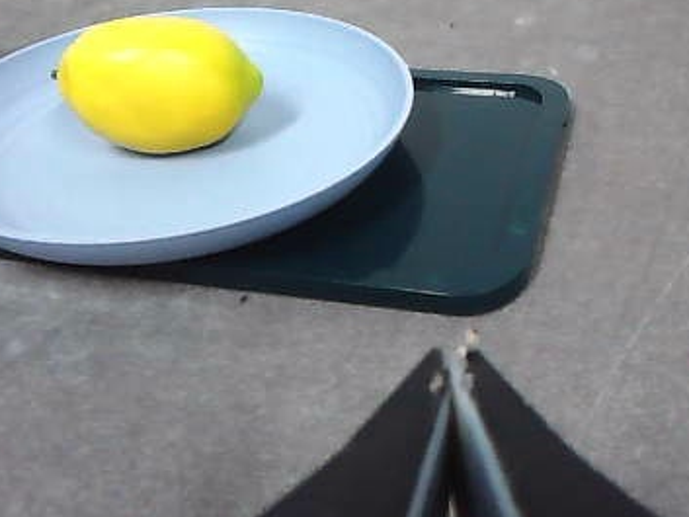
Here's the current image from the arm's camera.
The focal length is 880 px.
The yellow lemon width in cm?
6.3
